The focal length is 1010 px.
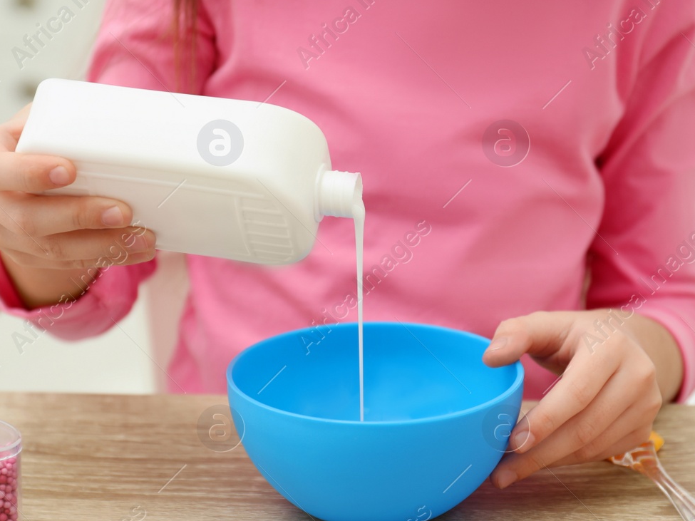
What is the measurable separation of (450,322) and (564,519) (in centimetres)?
28

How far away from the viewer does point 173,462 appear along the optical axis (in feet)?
2.05

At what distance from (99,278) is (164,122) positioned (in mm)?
341

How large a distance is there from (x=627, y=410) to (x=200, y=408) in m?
0.29

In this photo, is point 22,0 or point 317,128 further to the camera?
point 22,0

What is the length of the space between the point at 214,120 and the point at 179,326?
457 mm

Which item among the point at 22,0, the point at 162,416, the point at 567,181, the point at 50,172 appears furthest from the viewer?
the point at 22,0

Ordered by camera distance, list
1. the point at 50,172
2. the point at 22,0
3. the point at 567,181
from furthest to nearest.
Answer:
the point at 22,0 → the point at 567,181 → the point at 50,172

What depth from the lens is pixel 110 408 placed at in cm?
70

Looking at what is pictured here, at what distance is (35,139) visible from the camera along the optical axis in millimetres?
531

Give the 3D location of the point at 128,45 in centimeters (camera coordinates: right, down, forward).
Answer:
(-18, -17, 83)

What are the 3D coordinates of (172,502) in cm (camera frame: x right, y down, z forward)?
(-10, 14, 58)

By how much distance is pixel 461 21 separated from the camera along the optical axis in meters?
0.79

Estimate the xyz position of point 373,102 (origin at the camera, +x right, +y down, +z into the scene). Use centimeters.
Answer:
(2, -12, 79)

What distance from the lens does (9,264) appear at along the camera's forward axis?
76 cm

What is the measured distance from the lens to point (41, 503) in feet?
1.89

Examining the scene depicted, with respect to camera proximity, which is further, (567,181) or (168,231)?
(567,181)

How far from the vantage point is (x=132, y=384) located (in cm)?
205

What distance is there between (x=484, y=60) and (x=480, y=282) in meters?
0.17

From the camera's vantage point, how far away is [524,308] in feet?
2.72

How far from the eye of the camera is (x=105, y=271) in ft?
2.73

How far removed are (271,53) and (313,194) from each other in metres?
0.28
